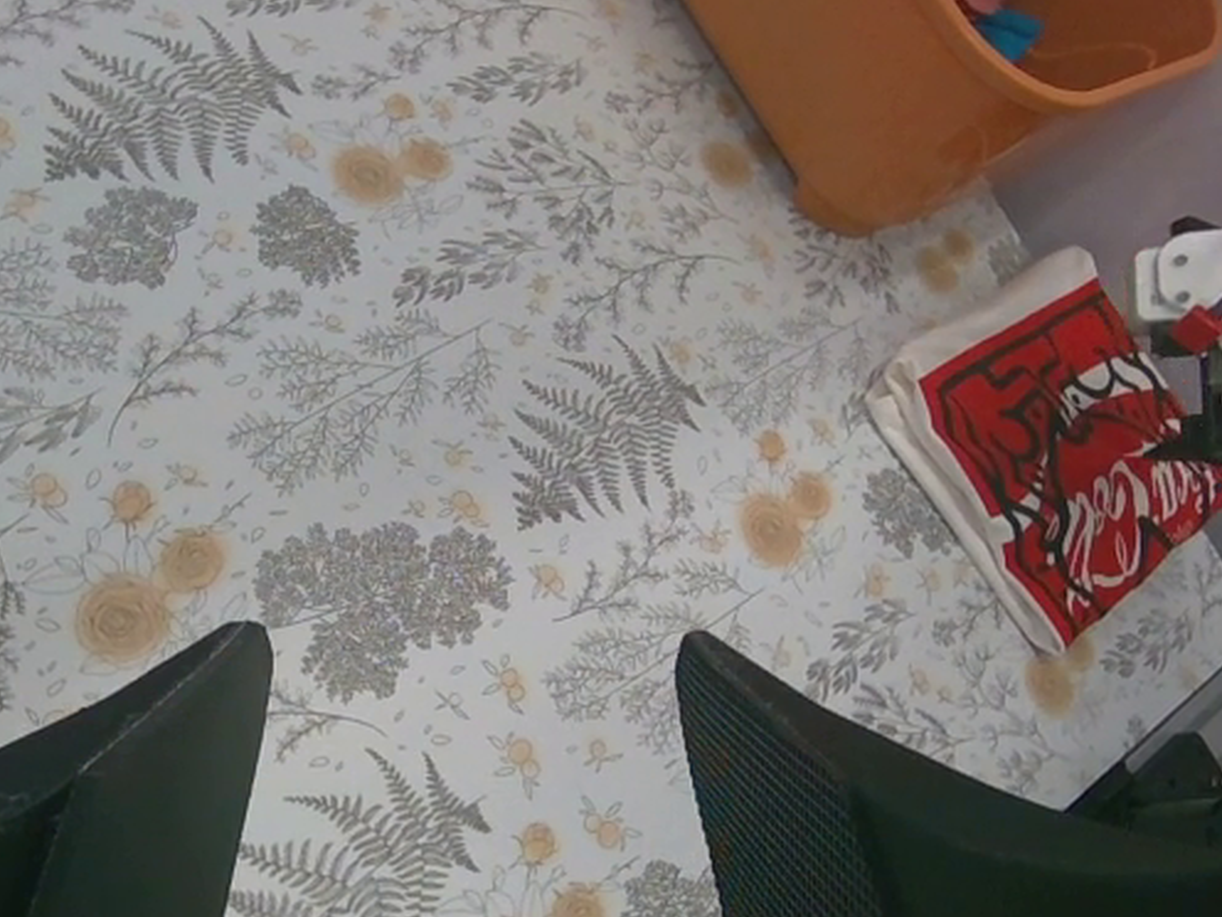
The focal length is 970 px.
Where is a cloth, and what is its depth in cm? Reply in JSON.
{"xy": [1026, 410], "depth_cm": 65.4}
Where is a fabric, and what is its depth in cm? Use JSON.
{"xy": [452, 361], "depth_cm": 53.4}
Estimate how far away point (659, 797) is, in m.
0.496
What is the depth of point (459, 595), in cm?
49.2
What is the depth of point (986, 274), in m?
0.725
